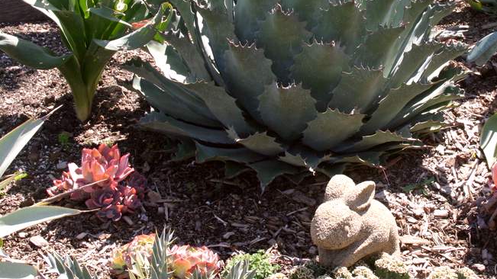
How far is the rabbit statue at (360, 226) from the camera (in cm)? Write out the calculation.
Edge pixels: (344, 174), (344, 267)
Real size ≈ 27.4 cm
Apparent size = 267 - 174 = 93 px
Focal length ≈ 720 px
Distance from the camera = focal length * real size / apparent size = 720 * 27.4 / 93 = 212.1 cm
